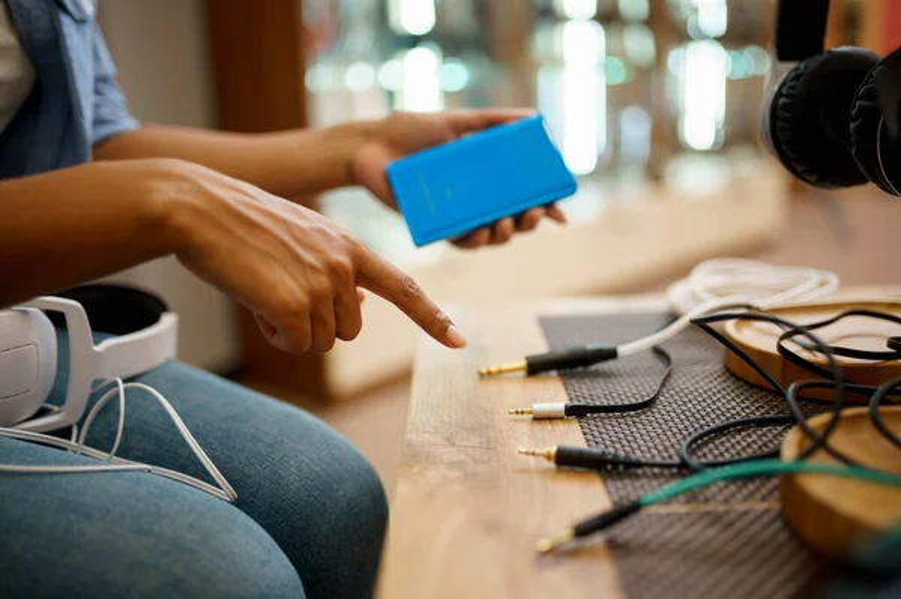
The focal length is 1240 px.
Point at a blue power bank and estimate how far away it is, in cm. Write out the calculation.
Pixel: (479, 179)
Edges: (398, 204), (562, 156)
Size in pixels = sqrt((562 - 398)^2 + (204 - 156)^2) = 171 px
True size: about 12.6 cm
Depth = focal length * true size / size in pixels = 1240 * 12.6 / 171 = 91.4 cm
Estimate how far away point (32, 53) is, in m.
0.889
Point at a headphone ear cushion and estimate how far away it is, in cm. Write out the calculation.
Pixel: (820, 117)
Edges: (810, 183), (831, 50)
Size in pixels = sqrt((831 - 810)^2 + (183 - 50)^2) = 135 px
True size: about 8.5 cm
Depth = focal length * true size / size in pixels = 1240 * 8.5 / 135 = 78.1 cm
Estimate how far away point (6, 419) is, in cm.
77.5
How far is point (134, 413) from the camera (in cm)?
83.6
